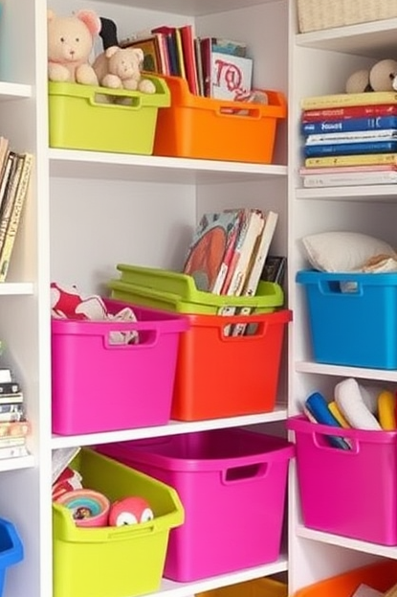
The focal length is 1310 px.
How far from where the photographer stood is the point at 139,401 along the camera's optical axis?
8.01ft

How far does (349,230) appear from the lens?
2.76 metres

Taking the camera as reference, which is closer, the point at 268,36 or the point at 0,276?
the point at 0,276

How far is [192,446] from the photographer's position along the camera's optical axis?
113 inches

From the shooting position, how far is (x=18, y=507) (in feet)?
7.60

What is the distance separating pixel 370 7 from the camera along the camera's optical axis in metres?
2.49

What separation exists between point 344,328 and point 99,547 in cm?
64

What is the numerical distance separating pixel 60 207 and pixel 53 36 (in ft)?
1.45

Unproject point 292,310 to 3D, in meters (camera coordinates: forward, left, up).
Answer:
(2.67, -0.19, -0.03)

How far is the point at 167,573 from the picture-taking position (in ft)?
8.47

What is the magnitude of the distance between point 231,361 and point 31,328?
0.47m

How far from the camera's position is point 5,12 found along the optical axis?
7.50ft

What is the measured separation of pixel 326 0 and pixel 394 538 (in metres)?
1.05

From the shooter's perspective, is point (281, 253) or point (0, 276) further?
point (281, 253)

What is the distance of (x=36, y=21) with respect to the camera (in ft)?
7.28

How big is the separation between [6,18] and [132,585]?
1037mm

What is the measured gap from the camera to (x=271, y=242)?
107 inches

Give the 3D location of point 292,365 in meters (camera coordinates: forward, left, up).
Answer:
(2.68, -0.19, -0.14)

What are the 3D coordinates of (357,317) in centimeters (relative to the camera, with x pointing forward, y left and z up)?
(252, -31, -4)

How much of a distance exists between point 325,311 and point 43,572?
0.76 metres

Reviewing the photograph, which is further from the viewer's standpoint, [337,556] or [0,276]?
[337,556]
